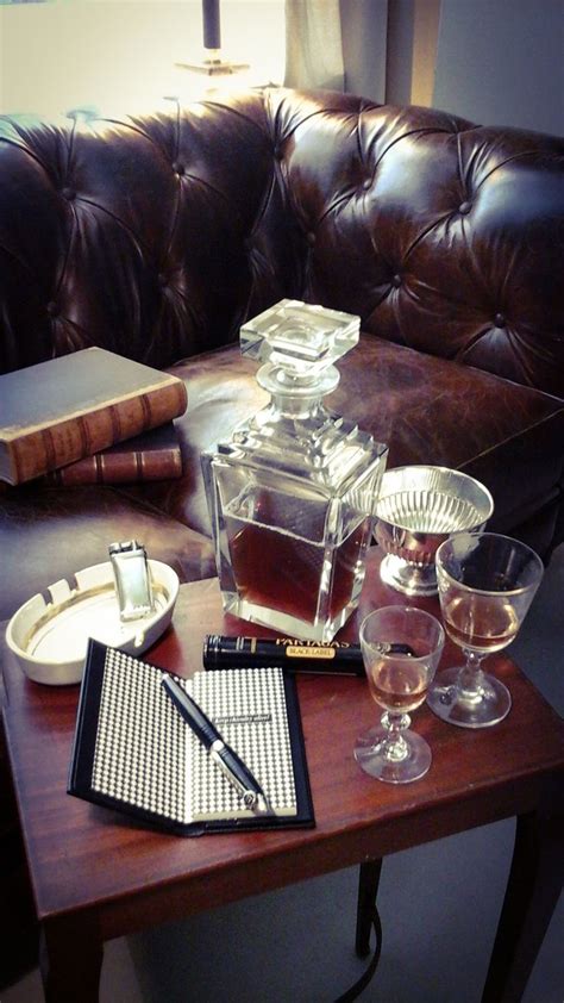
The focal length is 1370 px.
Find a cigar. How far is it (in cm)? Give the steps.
Pixel: (283, 654)
Edges: (204, 649), (362, 660)
Apparent size = sqrt((362 - 204)**2 + (660 - 649)**2) = 158 px
True size ~ 11.0 cm
Depth = focal length * true size / apparent size = 1370 * 11.0 / 158 = 95.4 cm
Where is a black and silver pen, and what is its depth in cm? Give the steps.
Pixel: (218, 748)
Edges: (164, 677), (265, 811)
Apparent size = sqrt((265 - 164)**2 + (811 - 677)**2) = 168 px
True size ~ 10.8 cm
Depth = focal length * true size / apparent size = 1370 * 10.8 / 168 = 88.1 cm
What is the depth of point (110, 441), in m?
1.33
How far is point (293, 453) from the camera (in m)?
0.95
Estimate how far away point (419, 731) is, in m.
0.92
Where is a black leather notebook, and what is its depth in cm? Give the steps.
Pixel: (173, 755)
Edges: (77, 724), (306, 770)
Apparent size = sqrt((306 - 77)**2 + (770 - 724)**2) = 234 px
True size ~ 15.0 cm
Depth = focal length * true size / apparent size = 1370 * 15.0 / 234 = 87.8 cm
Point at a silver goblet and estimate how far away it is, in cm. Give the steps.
Pixel: (424, 521)
Edges: (387, 584), (455, 471)
Apparent size = sqrt((455 - 387)**2 + (584 - 471)**2) = 132 px
True size ~ 10.4 cm
Depth = focal length * true size / apparent size = 1370 * 10.4 / 132 = 107.9 cm
